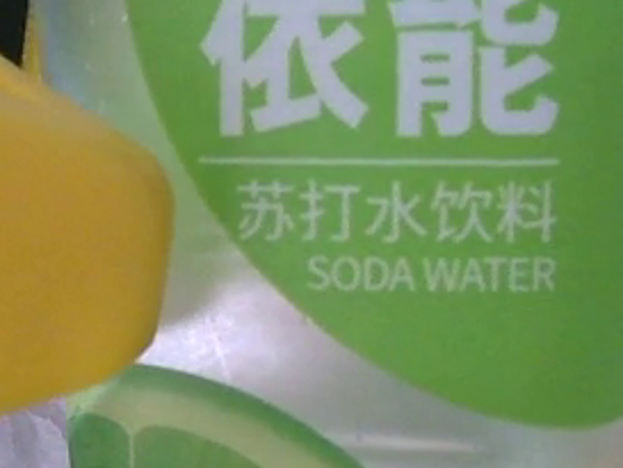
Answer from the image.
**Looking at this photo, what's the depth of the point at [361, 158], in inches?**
2.5 in.

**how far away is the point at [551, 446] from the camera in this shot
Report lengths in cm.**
6.8 cm from the camera.

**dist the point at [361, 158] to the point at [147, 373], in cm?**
Looks like 2.4 cm.

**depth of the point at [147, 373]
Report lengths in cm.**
Depth: 7.1 cm.

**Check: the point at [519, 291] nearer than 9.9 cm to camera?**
Yes.

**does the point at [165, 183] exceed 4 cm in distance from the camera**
Yes.

